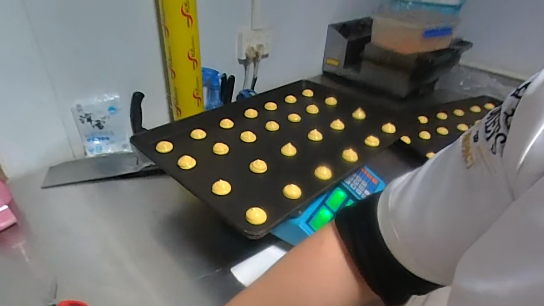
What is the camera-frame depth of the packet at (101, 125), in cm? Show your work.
Edges: (95, 96), (107, 153)
True size across the line of sight ≈ 15.3 cm
Size in the image = √((107 - 95)² + (153 - 96)²) = 58 px
Focal length ≈ 320 px
Depth = focal length × true size / size in the image = 320 × 15.3 / 58 = 84.4 cm
